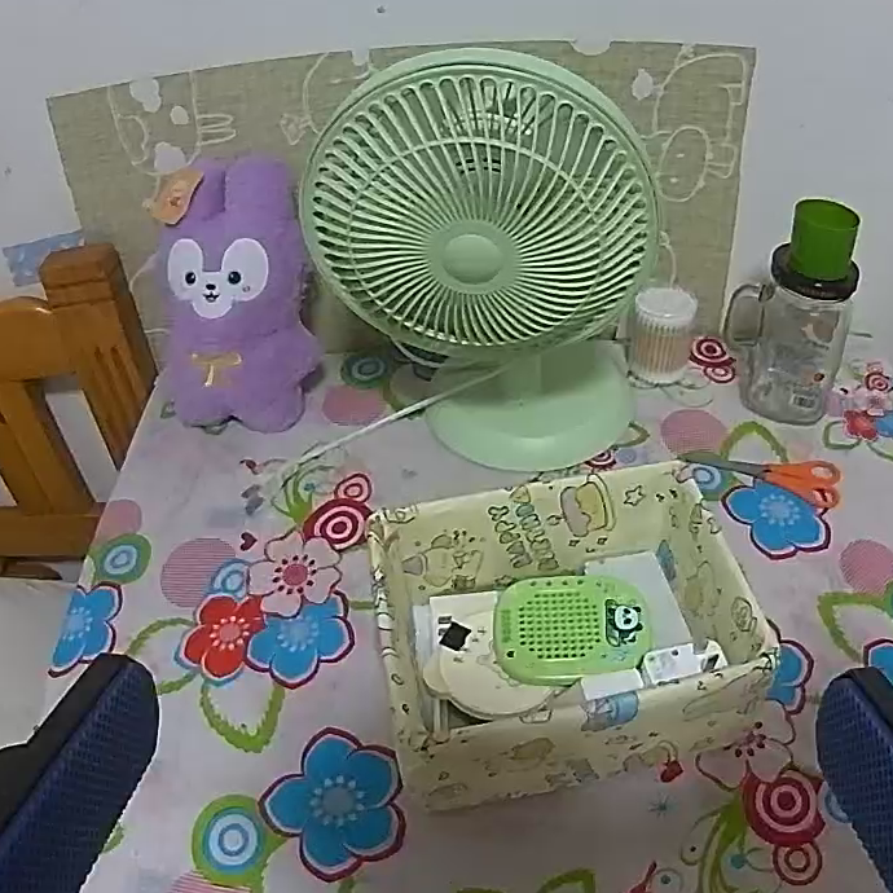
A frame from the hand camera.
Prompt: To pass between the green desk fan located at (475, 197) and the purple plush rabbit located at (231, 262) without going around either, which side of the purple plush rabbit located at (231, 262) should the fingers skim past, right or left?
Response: Right.

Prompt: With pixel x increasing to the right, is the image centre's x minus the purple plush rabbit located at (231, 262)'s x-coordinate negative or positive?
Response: Positive.

